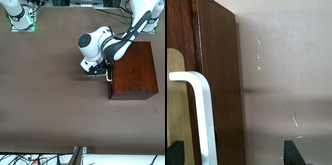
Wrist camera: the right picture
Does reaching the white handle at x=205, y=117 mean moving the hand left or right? Left!
